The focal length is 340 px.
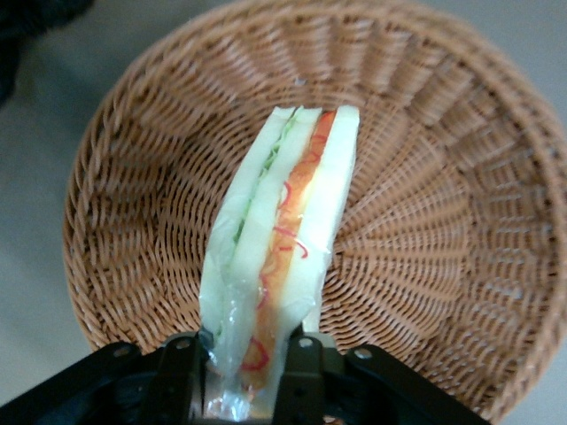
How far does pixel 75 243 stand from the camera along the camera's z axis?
0.658 ft

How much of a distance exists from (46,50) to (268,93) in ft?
0.52

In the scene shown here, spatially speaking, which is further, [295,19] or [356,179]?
[356,179]

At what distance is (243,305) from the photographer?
0.13 metres

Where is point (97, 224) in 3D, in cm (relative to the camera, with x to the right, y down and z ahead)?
(-11.4, 0.4, 20.7)

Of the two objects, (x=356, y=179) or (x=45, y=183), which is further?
(x=45, y=183)

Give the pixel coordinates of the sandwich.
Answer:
(284, 239)

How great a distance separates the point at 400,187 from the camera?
0.722 feet

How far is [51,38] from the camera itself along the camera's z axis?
9.11 inches

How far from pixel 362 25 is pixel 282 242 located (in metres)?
0.12

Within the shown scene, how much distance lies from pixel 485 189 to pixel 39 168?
1.003ft

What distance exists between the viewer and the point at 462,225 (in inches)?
8.81

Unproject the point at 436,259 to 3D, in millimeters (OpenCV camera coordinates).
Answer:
(100, 28, 227)

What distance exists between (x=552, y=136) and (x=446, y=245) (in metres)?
0.09

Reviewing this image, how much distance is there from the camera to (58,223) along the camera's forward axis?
256 mm

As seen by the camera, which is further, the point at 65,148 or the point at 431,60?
the point at 65,148

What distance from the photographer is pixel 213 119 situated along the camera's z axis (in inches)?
8.74

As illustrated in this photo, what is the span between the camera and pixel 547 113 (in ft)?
0.56
